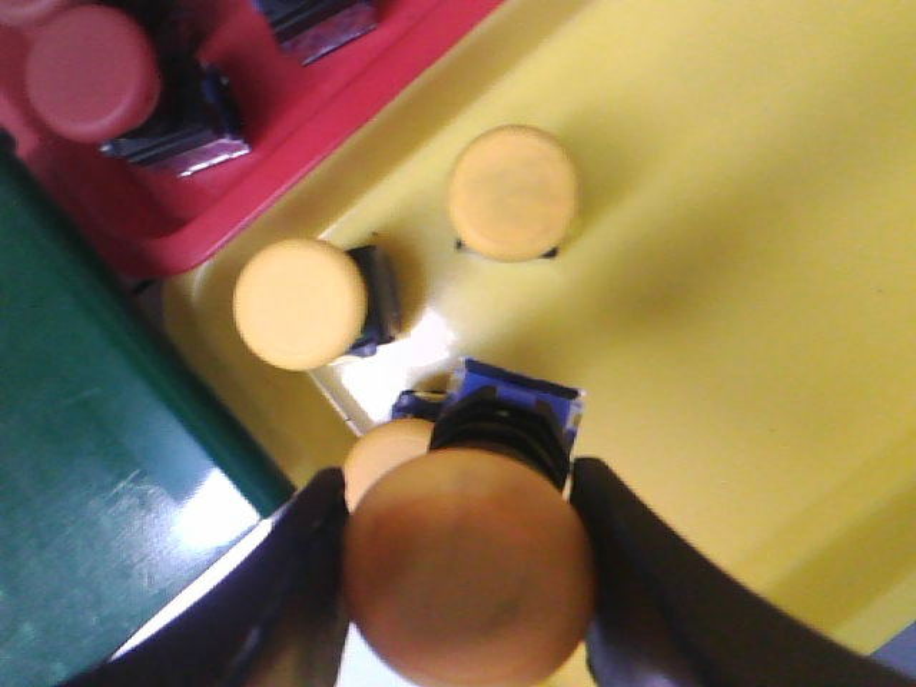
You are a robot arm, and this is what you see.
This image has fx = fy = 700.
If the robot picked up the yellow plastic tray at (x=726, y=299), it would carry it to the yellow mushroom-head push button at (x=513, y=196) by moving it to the left in the frame.
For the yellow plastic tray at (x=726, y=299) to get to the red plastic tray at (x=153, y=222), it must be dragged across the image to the left.
